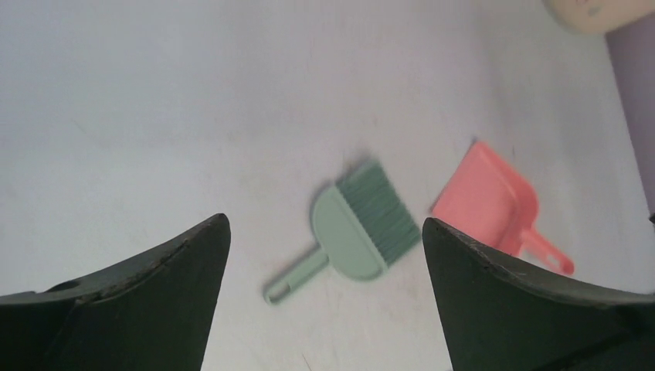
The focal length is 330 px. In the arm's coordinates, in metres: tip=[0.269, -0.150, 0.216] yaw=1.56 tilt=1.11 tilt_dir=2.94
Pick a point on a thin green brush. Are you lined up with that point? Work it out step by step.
Thin green brush: pixel (367, 232)
Where the gripper would land if lowered straight down: (252, 240)
Error right in the image ≈ 0.133 m
Error up in the image ≈ 0.010 m
Image right, in the arm's axes = (cos(yaw), sin(yaw)) = (cos(1.56), sin(1.56)) = (0.011, 1.000)
Image up, in the arm's axes = (-sin(yaw), cos(yaw)) = (-1.000, 0.011)
Move = error right × image right + error up × image up = 0.133 × (0.011, 1.000) + 0.010 × (-1.000, 0.011) = (-0.009, 0.133) m
Target = tip + move = (0.269, -0.150) + (-0.009, 0.133) = (0.260, -0.017) m
Distance to move = √((-0.009)² + 0.133²) = 0.133 m
Lined up (within 0.02 m)? 0.133 ≥ 0.02, so no
